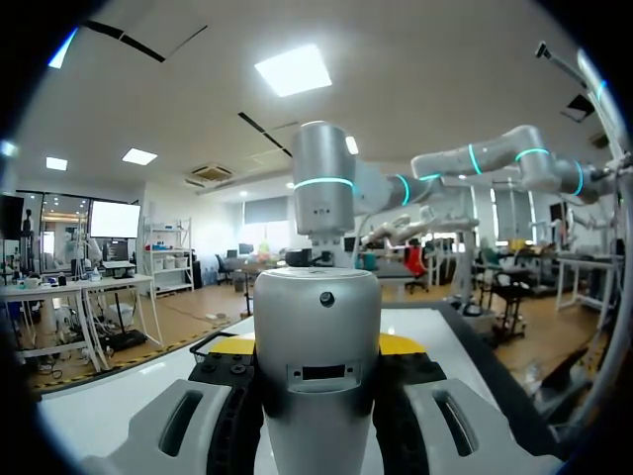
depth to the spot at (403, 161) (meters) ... 3.7
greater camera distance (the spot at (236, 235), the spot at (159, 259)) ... spot at (236, 235)
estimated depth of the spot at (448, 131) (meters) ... 2.4
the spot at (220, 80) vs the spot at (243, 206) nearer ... spot at (220, 80)
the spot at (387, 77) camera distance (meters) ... 1.6
